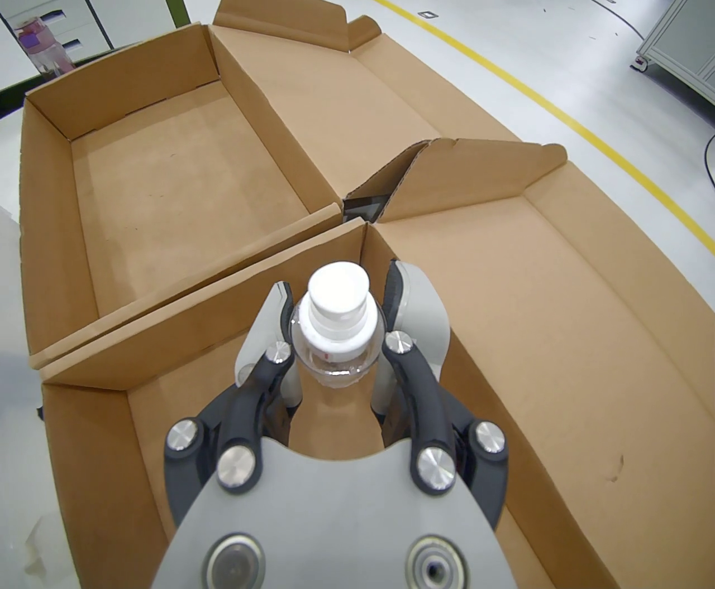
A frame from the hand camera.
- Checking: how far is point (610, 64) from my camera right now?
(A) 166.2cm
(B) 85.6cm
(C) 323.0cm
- A
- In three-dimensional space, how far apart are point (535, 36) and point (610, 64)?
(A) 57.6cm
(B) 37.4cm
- A
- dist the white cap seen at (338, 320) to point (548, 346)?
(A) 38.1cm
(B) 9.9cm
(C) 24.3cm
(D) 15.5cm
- D
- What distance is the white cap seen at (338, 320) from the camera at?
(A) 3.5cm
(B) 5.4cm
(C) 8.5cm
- C
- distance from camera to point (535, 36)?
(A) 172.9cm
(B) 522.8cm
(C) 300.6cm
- A
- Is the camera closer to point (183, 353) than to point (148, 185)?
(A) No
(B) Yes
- B
